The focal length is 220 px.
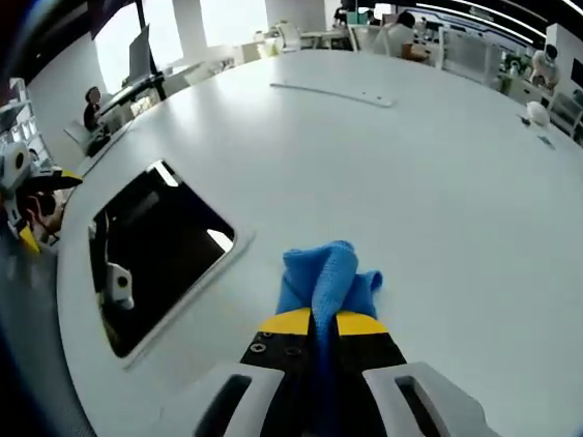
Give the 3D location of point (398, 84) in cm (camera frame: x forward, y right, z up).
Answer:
(38.1, 23.3, 30.4)

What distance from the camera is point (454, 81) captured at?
1.417 ft

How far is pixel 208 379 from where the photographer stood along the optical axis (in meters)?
0.052

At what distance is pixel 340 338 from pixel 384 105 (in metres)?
0.347

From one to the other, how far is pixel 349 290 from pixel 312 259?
0.027m

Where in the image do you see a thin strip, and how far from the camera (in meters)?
[330, 95], 0.347 meters

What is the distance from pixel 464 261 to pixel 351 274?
9.7 centimetres

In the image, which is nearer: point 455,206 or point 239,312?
point 239,312

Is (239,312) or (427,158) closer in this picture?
(239,312)

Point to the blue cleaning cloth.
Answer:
(325, 279)

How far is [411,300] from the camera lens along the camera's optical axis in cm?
11.7

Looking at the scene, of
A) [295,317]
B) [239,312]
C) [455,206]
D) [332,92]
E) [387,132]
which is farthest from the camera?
[332,92]

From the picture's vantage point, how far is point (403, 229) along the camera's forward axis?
0.499 feet

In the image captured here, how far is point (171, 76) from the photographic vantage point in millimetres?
1558

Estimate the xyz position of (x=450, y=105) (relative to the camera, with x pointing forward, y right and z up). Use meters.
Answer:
(0.302, 0.309, 0.225)

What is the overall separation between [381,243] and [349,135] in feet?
0.511

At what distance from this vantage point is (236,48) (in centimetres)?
351.3

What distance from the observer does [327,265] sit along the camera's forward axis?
11.5cm

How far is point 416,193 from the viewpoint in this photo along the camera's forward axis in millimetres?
173

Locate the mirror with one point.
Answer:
[154,250]
